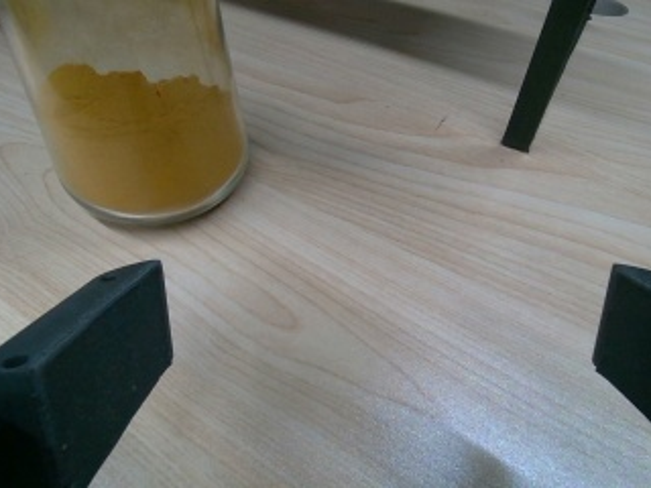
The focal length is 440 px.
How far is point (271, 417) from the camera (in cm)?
10.0
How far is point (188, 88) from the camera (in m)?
0.113
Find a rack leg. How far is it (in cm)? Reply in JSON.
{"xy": [540, 70], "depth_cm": 15.3}
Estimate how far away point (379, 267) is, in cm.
13.0
